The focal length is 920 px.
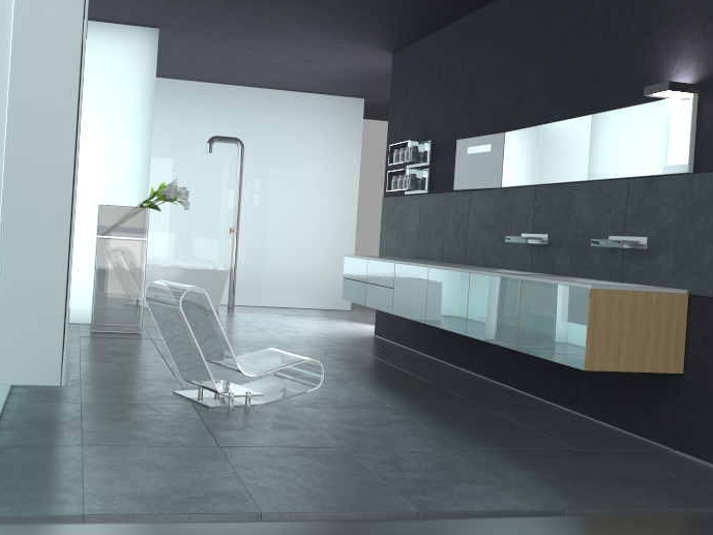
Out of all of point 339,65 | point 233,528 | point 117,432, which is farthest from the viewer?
point 339,65

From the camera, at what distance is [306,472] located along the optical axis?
16.4 ft

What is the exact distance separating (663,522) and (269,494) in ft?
6.42

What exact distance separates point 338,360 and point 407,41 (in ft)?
14.1

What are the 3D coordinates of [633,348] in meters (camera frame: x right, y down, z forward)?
(1.81, 0.53, 6.13)

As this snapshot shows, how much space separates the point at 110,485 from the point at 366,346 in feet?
22.3

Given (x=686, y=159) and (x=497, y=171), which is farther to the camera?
(x=497, y=171)

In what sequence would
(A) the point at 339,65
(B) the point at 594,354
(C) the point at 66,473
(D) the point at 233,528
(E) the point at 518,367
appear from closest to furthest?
(D) the point at 233,528 → (C) the point at 66,473 → (B) the point at 594,354 → (E) the point at 518,367 → (A) the point at 339,65

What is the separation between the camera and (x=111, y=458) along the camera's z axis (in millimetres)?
4953

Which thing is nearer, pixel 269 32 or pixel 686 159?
pixel 686 159

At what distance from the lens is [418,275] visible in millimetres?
8918

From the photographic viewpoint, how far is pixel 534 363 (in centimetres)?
820

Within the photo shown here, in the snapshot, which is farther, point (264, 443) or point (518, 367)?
point (518, 367)

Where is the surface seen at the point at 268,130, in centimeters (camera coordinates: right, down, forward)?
(-152, -236, 1573)

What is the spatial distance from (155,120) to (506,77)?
784cm

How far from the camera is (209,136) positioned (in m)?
15.4

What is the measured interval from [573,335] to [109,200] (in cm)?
695

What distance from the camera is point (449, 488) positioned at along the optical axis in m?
4.90

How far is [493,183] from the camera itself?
29.7 feet

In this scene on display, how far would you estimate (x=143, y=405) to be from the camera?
6.49 meters

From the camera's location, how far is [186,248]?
50.6ft

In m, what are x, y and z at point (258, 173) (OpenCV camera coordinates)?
(-1.70, -1.62, 15.71)

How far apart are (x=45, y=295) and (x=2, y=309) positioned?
0.24m
